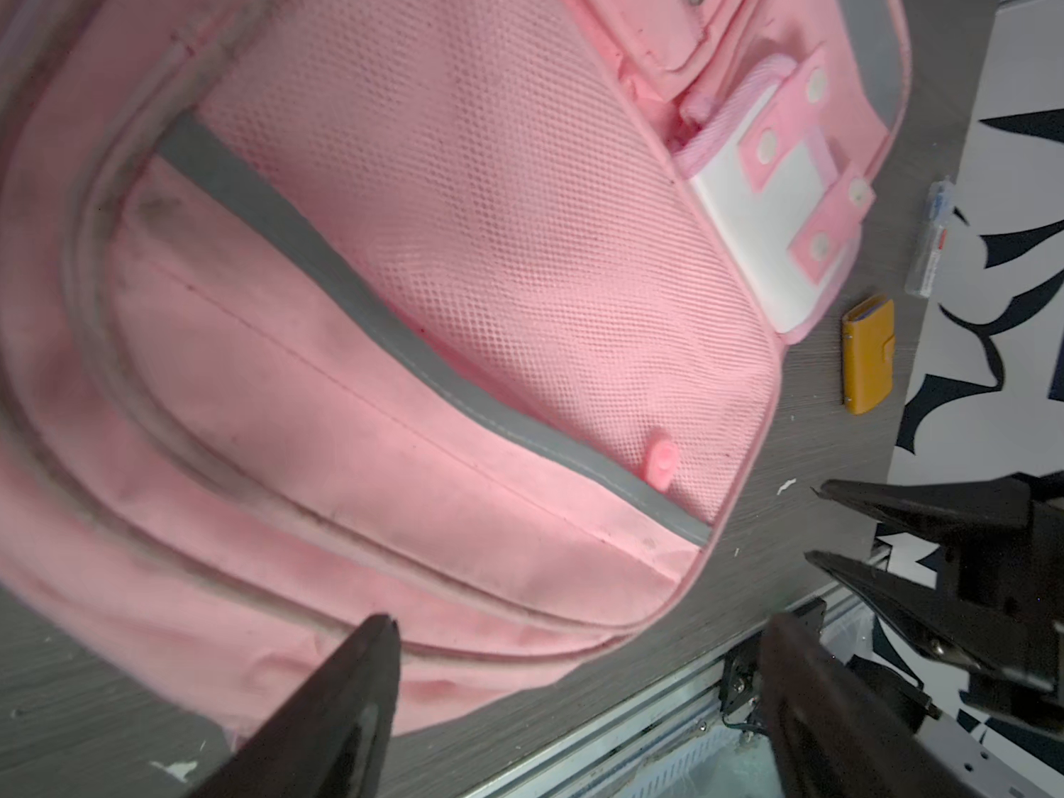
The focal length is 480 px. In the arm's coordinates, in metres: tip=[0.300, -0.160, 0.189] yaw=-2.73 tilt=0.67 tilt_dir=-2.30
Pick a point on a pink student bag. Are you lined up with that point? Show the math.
Pink student bag: at (356, 269)
Where the gripper would land if lowered straight down: (434, 506)
Gap right in the picture: about -0.017 m
Gap up in the picture: about 0.069 m
Picture right, in the arm's axes = (cos(yaw), sin(yaw)) = (cos(-2.73), sin(-2.73)) = (-0.916, -0.400)
Picture up, in the arm's axes = (-sin(yaw), cos(yaw)) = (0.400, -0.916)
Move = gap right * picture right + gap up * picture up = -0.017 * (-0.916, -0.400) + 0.069 * (0.400, -0.916) = (0.043, -0.056) m
New position = tip + move = (0.300, -0.160) + (0.043, -0.056) = (0.343, -0.216) m
Length of the move = sqrt(0.043^2 + (-0.056)^2) = 0.071 m
Lined up (within 0.02 m)? 0.071 >= 0.02, so no
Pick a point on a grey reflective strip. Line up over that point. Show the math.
Grey reflective strip: at (191, 147)
Where the gripper would land if lowered straight down: (434, 506)
Gap right in the picture: about -0.049 m
Gap up in the picture: about 0.092 m
Picture right, in the arm's axes = (cos(yaw), sin(yaw)) = (cos(-2.73), sin(-2.73)) = (-0.916, -0.400)
Picture up, in the arm's axes = (-sin(yaw), cos(yaw)) = (0.400, -0.916)
Move = gap right * picture right + gap up * picture up = -0.049 * (-0.916, -0.400) + 0.092 * (0.400, -0.916) = (0.082, -0.065) m
New position = tip + move = (0.300, -0.160) + (0.082, -0.065) = (0.382, -0.225) m
Length of the move = sqrt(0.082^2 + (-0.065)^2) = 0.105 m
Lined up before the move (within 0.02 m)? 0.105 >= 0.02, so no
